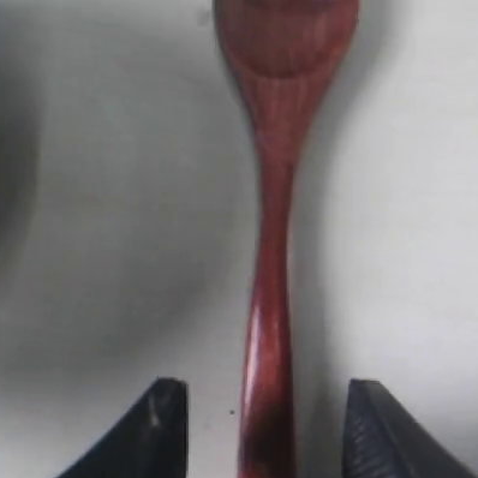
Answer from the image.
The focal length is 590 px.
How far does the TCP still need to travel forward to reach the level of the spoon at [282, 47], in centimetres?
Approximately 6.7 centimetres.

